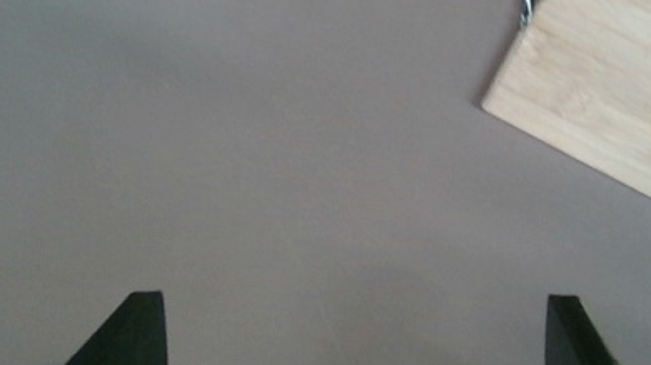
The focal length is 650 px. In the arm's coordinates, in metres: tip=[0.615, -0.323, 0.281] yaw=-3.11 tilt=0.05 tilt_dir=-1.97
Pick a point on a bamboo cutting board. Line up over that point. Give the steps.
Bamboo cutting board: at (630, 12)
Going straight down, the gripper lands at: (374, 157)
Offset right in the picture ≈ 0.173 m
Offset up in the picture ≈ 0.097 m
Picture right, in the arm's axes = (cos(yaw), sin(yaw)) = (cos(-3.11), sin(-3.11)) = (-1.000, -0.032)
Picture up, in the arm's axes = (-sin(yaw), cos(yaw)) = (0.032, -1.000)
Move = offset right × picture right + offset up × picture up = 0.173 × (-1.000, -0.032) + 0.097 × (0.032, -1.000) = (-0.170, -0.103) m
Target = tip + move = (0.615, -0.323) + (-0.170, -0.103) = (0.445, -0.426) m
Distance to move = √((-0.170)² + (-0.103)²) = 0.199 m
Already lined up (within 0.02 m)? 0.199 ≥ 0.02, so no
